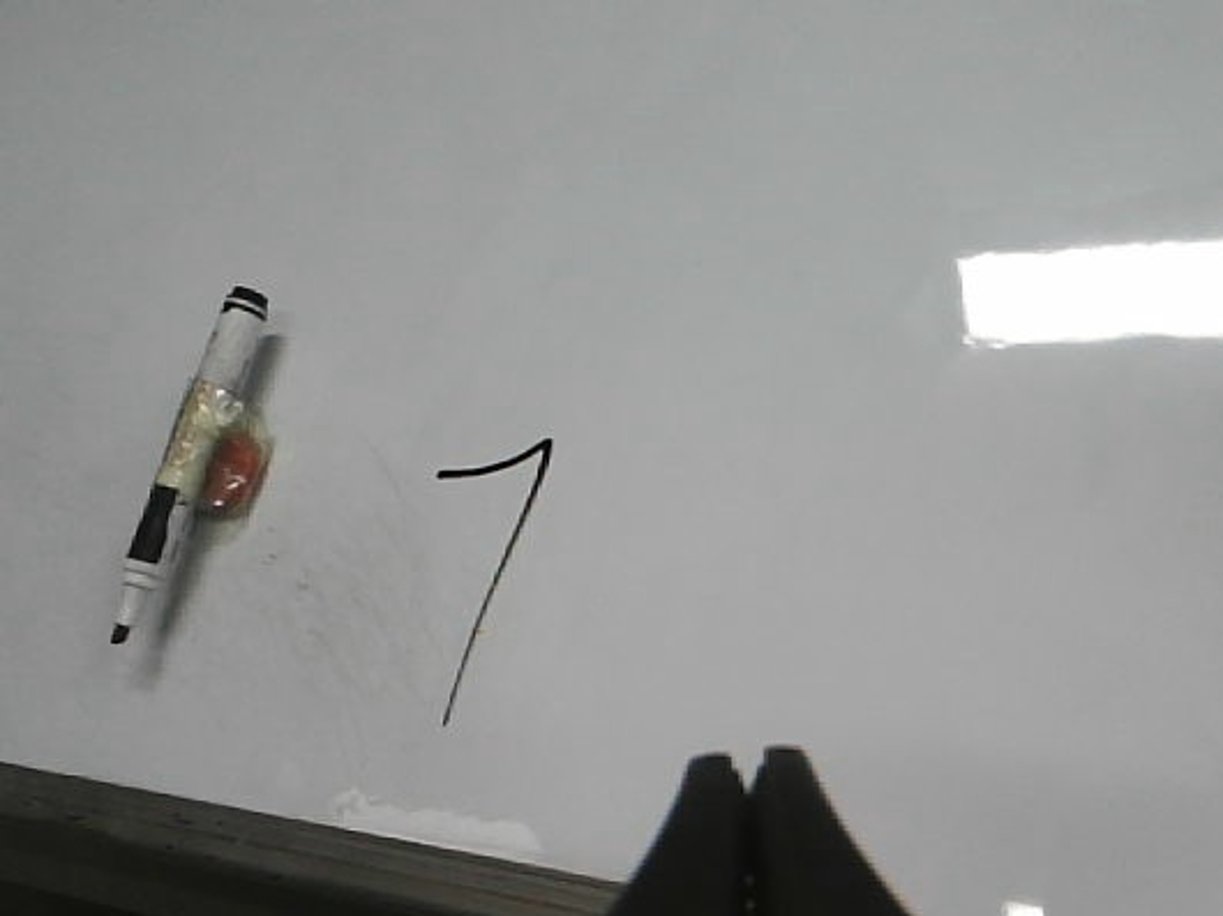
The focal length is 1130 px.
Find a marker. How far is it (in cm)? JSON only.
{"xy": [213, 404], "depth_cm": 41.3}
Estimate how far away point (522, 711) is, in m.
0.362
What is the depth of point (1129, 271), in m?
0.337
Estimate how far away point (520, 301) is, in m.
0.409
